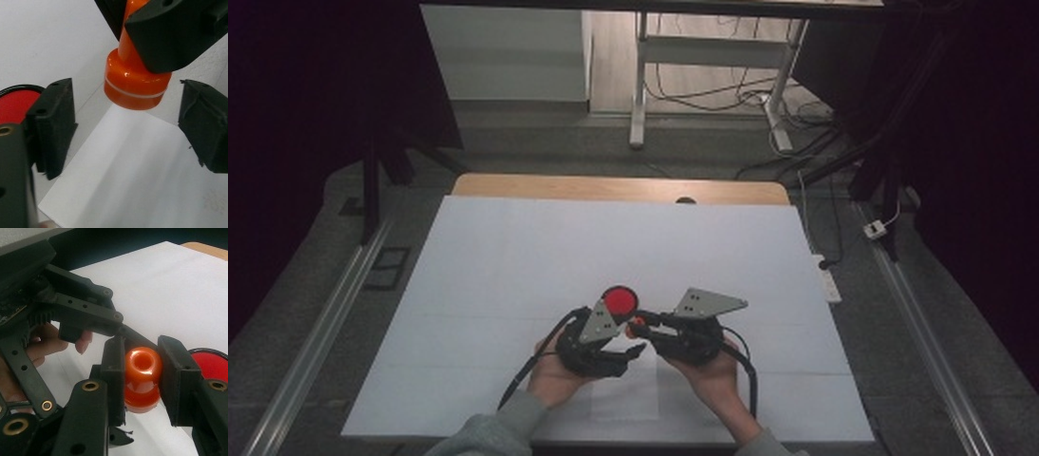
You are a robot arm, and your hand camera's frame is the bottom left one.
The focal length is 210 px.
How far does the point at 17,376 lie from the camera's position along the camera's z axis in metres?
0.11

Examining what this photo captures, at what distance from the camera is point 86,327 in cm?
14.0

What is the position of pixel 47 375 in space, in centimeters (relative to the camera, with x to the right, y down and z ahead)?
(-7.9, 4.0, 24.9)

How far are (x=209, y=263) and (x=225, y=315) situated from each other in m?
0.19

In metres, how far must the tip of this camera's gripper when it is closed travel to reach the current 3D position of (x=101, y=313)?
0.04

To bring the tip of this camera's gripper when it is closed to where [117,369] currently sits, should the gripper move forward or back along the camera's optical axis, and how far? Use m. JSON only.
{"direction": "back", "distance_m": 0.038}

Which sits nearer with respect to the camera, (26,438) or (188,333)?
(26,438)

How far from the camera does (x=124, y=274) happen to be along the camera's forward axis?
1.427ft

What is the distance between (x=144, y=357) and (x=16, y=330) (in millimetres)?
76

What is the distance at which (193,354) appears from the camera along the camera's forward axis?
22.3cm

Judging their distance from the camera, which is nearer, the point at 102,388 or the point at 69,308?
the point at 102,388

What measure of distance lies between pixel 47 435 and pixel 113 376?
0.03 meters

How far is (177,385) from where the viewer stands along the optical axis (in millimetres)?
74

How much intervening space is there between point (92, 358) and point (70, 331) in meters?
0.11

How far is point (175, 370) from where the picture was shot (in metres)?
0.07

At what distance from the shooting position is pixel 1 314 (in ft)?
0.37

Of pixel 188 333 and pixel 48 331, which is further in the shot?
pixel 188 333

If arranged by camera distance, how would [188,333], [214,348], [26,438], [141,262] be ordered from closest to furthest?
[26,438], [214,348], [188,333], [141,262]

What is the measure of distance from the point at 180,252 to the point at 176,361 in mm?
485

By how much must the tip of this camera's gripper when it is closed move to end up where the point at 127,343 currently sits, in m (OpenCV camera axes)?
(-0.004, -0.005, 0.033)

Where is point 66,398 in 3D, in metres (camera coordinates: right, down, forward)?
(-0.049, 0.060, 0.221)

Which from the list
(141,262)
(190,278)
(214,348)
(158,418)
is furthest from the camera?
(141,262)

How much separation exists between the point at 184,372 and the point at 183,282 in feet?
1.12

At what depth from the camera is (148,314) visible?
0.31 m

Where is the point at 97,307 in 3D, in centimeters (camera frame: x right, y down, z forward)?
(-1.1, -2.3, 14.0)

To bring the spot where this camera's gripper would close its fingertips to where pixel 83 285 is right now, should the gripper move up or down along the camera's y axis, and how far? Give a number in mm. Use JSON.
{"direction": "up", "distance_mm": 47}

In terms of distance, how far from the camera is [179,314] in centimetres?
30.4
